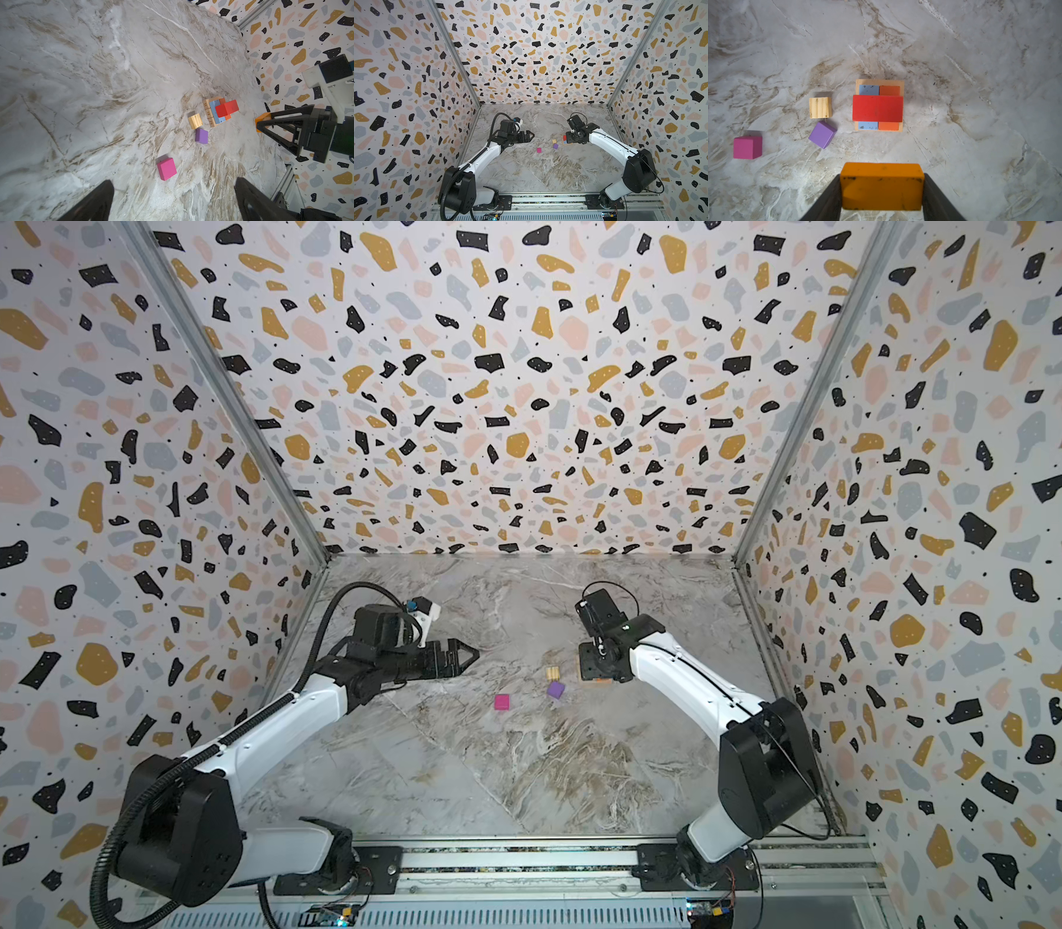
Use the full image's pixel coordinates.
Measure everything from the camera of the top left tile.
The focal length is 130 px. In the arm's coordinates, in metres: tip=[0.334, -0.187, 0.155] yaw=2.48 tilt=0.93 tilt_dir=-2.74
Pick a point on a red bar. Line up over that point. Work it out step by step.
Red bar: at (227, 108)
Going straight down, the gripper lands at: (126, 172)
Gap right in the picture ~ 0.217 m
Gap up in the picture ~ 0.133 m
Picture right, in the arm's axes = (cos(yaw), sin(yaw)) = (cos(2.48), sin(2.48)) = (-0.789, 0.614)
Picture up, in the arm's axes = (-sin(yaw), cos(yaw)) = (-0.614, -0.789)
Move = gap right * picture right + gap up * picture up = 0.217 * (-0.789, 0.614) + 0.133 * (-0.614, -0.789) = (-0.253, 0.028) m
New position = tip + move = (0.334, -0.187) + (-0.253, 0.028) = (0.081, -0.159) m
Length of the move = sqrt((-0.253)**2 + 0.028**2) = 0.255 m
Lined up to begin with (within 0.02 m)? 0.255 >= 0.02, so no
